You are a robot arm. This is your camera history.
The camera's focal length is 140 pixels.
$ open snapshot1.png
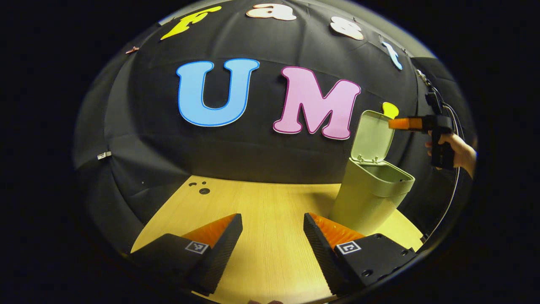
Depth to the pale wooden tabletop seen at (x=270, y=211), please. The depth is 49.7 cm.
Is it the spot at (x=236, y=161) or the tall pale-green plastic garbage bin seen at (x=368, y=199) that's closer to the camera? The tall pale-green plastic garbage bin seen at (x=368, y=199) is the nearer one.
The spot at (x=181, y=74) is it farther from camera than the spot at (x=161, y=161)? No
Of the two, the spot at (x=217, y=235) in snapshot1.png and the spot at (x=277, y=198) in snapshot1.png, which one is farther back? I'd go with the spot at (x=277, y=198) in snapshot1.png.
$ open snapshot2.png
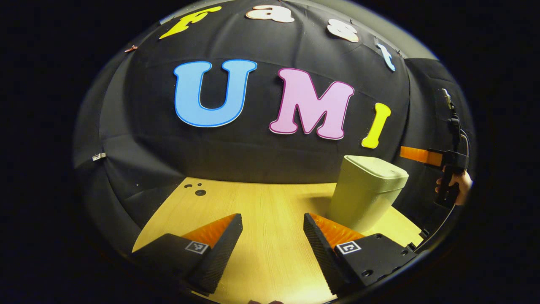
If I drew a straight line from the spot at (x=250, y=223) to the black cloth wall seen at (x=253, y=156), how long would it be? Just about 31.6 cm.
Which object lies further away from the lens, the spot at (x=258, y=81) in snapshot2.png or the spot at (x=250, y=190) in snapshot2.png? The spot at (x=250, y=190) in snapshot2.png is further.
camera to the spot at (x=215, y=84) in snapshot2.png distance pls It's about 40.0 cm away.
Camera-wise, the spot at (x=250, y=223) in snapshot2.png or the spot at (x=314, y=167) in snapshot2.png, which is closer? The spot at (x=250, y=223) in snapshot2.png, by the look of it.
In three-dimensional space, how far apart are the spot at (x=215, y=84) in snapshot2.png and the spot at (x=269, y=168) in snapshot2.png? It's about 47.0 cm.
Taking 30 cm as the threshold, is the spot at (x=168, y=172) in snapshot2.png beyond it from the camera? Yes
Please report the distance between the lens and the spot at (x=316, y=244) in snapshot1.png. Looks like 8.9 cm.
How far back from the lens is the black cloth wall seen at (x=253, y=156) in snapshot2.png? 58.1 cm or so.
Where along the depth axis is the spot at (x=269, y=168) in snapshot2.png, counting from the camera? The spot at (x=269, y=168) in snapshot2.png sits about 62.9 cm away.
